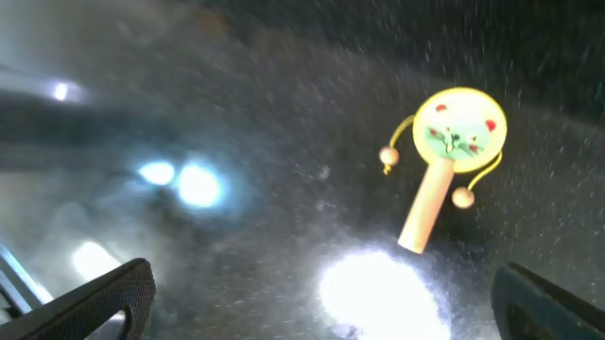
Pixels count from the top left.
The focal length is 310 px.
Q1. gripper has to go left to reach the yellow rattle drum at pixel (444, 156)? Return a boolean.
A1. False

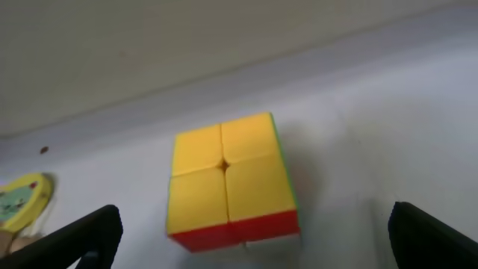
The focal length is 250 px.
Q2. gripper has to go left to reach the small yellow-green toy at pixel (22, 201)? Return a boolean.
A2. True

